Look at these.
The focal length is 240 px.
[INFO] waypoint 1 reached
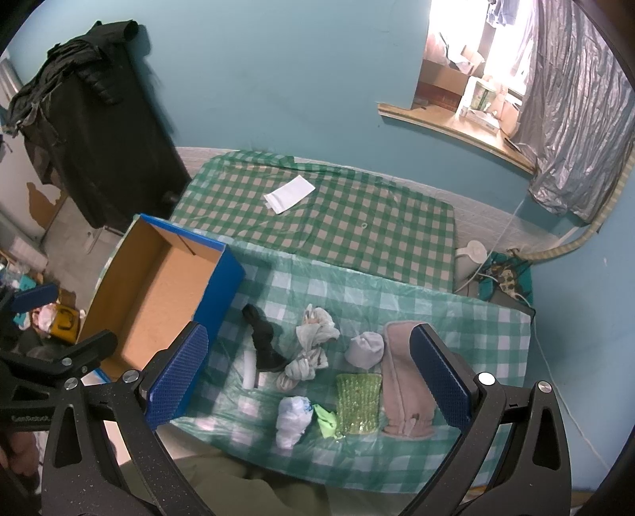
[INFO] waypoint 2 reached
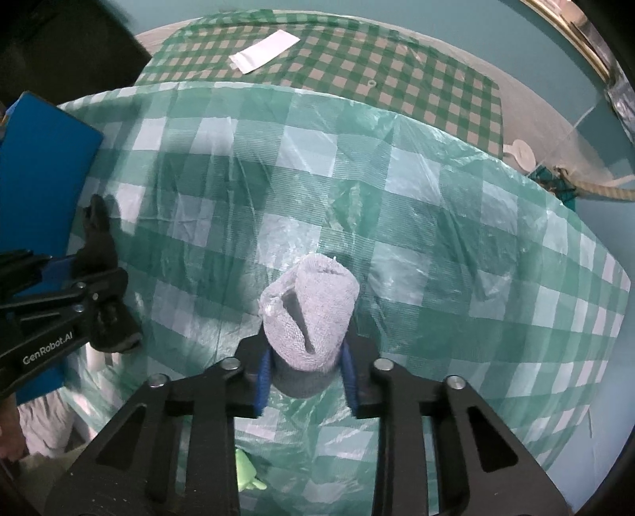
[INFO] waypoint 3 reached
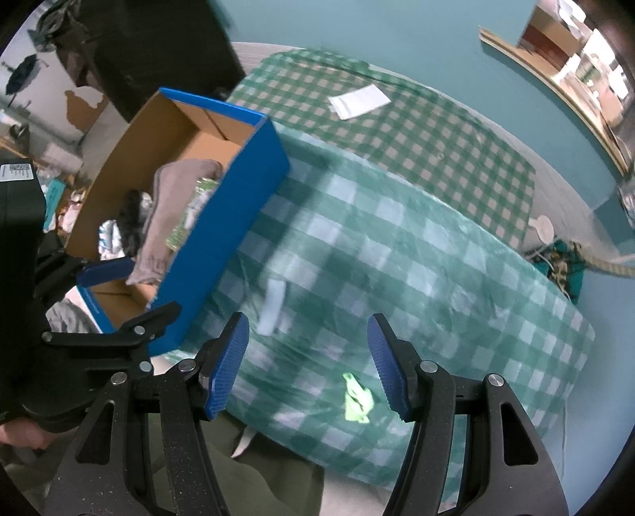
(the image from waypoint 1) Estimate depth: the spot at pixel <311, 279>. 44.5 centimetres or so.
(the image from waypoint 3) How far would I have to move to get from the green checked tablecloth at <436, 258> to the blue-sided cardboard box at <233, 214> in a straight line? Roughly 24.3 centimetres.
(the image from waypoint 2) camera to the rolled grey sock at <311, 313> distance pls 9.5 centimetres or so.
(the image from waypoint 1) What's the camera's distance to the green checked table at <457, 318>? Around 39.5 centimetres.
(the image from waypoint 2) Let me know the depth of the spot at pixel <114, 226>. 14.9 centimetres or so.
